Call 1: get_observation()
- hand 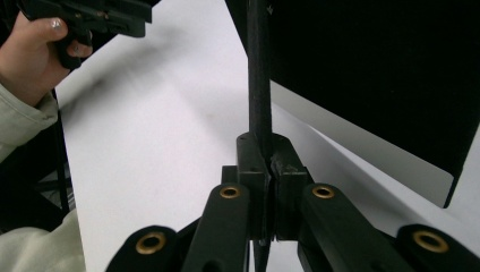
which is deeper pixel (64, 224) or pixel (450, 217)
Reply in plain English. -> Pixel (64, 224) is further away.
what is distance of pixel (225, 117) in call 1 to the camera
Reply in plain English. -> Close to 9.5 inches.
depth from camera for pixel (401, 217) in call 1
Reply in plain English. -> Depth: 5.6 inches.
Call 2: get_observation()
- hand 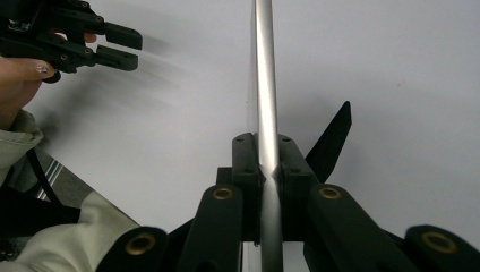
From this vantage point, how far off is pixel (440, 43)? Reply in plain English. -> 9.2 inches from the camera.
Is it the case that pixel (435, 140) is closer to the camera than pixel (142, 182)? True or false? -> True
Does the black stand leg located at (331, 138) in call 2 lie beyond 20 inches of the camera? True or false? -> False
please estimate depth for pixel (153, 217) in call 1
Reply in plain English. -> Depth: 8.3 inches.
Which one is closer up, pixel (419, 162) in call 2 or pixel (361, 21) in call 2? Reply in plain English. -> Pixel (419, 162) in call 2, I think.
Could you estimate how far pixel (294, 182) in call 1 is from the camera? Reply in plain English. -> Somewhere near 3.0 inches.
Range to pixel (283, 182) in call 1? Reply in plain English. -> About 3.0 inches.
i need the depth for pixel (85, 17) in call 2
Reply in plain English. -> Around 10.4 inches.
